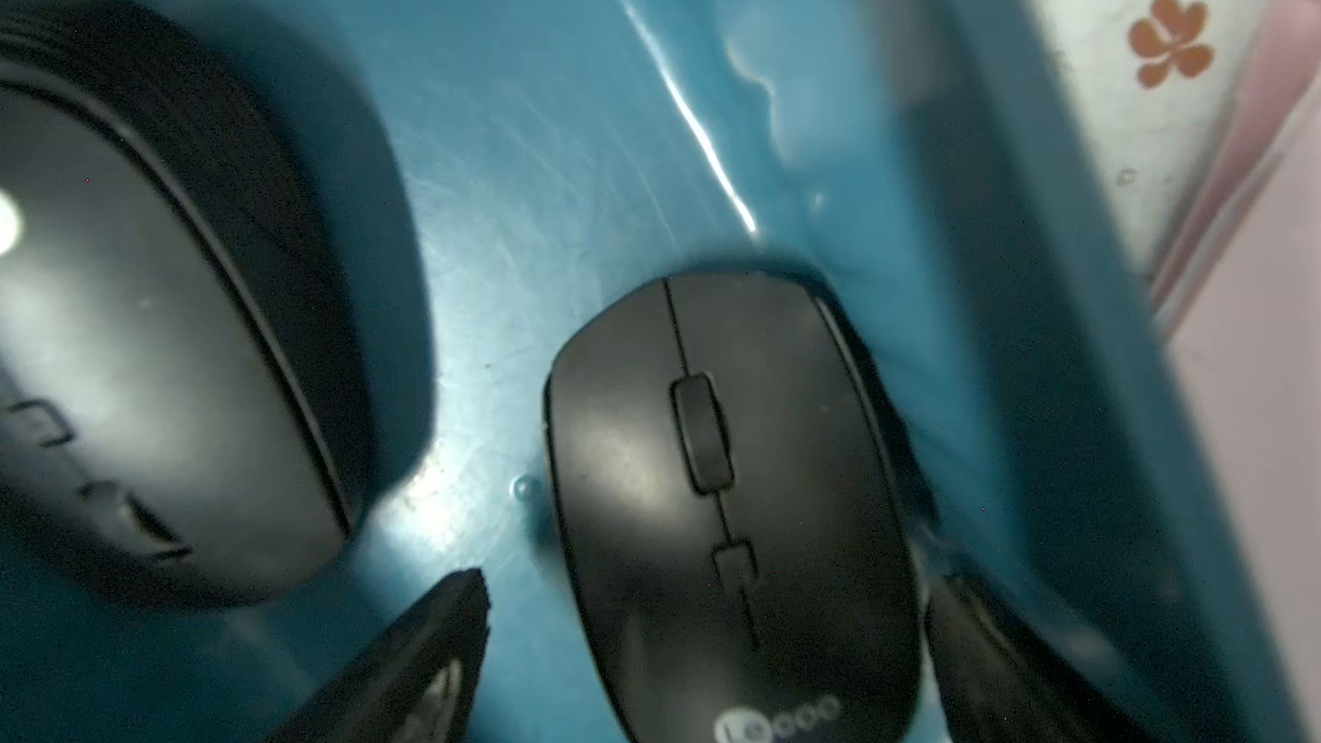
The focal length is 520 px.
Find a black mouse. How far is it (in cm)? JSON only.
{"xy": [727, 514], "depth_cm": 8.9}
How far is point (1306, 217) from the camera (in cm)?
9.0
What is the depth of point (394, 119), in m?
0.10
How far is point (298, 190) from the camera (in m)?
0.09
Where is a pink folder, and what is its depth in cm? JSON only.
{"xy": [1319, 328], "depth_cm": 9.5}
